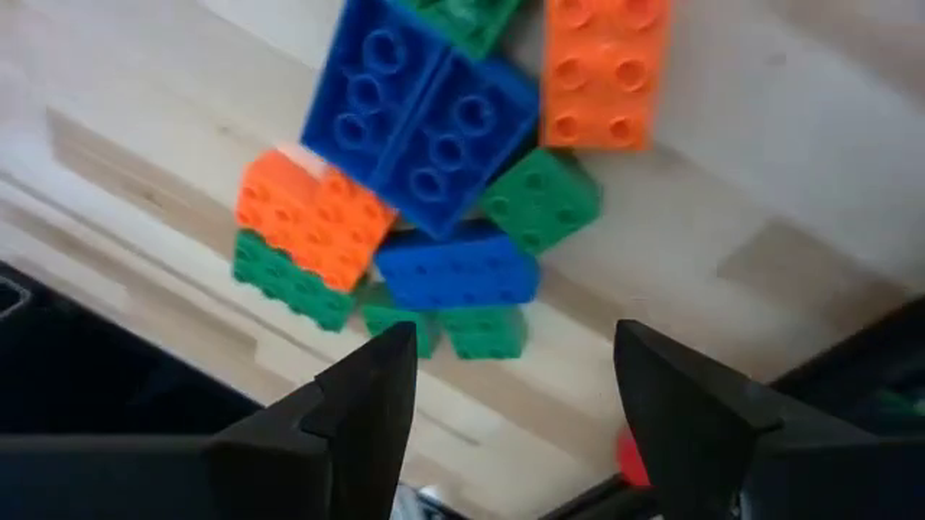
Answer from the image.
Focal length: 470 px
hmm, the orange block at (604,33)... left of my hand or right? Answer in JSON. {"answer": "right"}
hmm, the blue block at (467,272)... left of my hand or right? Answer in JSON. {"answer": "left"}
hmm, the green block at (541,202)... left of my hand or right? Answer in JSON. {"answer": "right"}
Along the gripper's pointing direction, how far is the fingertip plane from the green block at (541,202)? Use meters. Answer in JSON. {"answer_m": 0.059}
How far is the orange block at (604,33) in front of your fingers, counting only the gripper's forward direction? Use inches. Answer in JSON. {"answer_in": 1.5}
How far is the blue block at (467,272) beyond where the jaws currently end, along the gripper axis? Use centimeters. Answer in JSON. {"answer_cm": 7.6}
